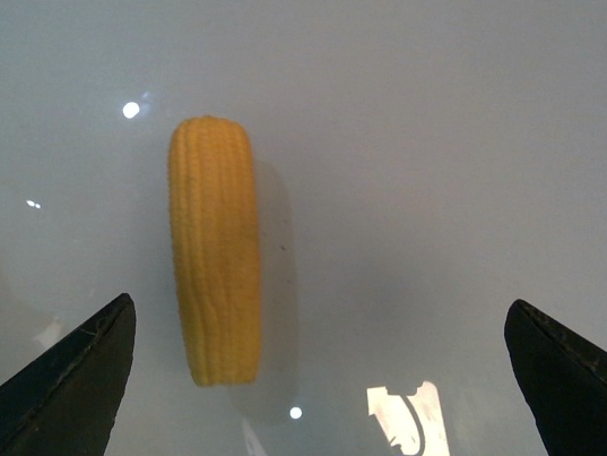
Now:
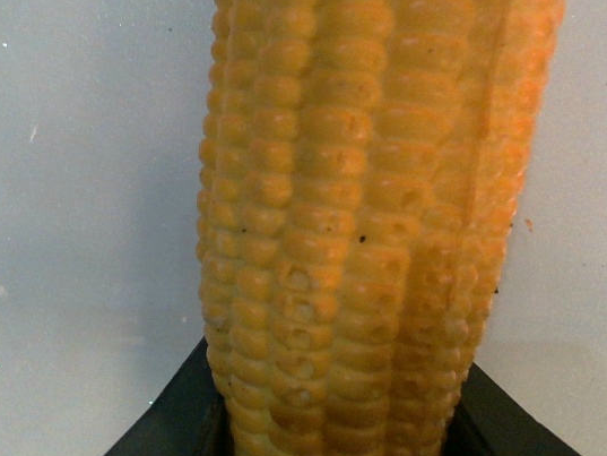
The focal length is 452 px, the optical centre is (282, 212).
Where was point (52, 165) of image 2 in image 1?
[130, 235]
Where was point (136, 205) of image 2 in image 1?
[166, 246]
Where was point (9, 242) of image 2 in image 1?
[110, 272]
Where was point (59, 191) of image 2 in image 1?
[133, 246]
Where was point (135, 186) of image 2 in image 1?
[165, 238]
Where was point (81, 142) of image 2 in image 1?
[142, 223]
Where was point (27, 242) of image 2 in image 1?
[119, 271]
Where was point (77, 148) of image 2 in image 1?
[141, 226]
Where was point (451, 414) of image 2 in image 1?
on the gripper
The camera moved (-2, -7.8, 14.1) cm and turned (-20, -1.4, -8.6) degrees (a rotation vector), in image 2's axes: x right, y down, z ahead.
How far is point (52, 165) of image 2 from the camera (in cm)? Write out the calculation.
Match in image 1: (130, 235)
Lens distortion: small
With the camera's turn undone = (130, 235) rotated by (20, 1.4, 8.6) degrees = (145, 50)
Shift in y = 50 - 165 = -115 px
Pixels from centre = 50 - 212 = -162 px
Depth = (focal length * move down - pixels from centre * move ahead) / shift = (452 * (-7.8) - (-162) * 14.1) / (-115) = (-3525.6 - (-2284.2)) / (-115) = -1241.4 / (-115) = 10.8 cm
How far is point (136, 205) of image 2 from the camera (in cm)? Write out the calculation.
Match in image 1: (166, 246)
Lens distortion: small
With the camera's turn undone = (166, 246) rotated by (20, 1.4, 8.6) degrees = (181, 68)
Shift in y = 68 - 205 = -137 px
Pixels from centre = 68 - 212 = -144 px
Depth = (focal length * move down - pixels from centre * move ahead) / shift = (452 * (-7.8) - (-144) * 14.1) / (-137) = (-3525.6 - (-2030.4)) / (-137) = -1495.2 / (-137) = 10.9 cm
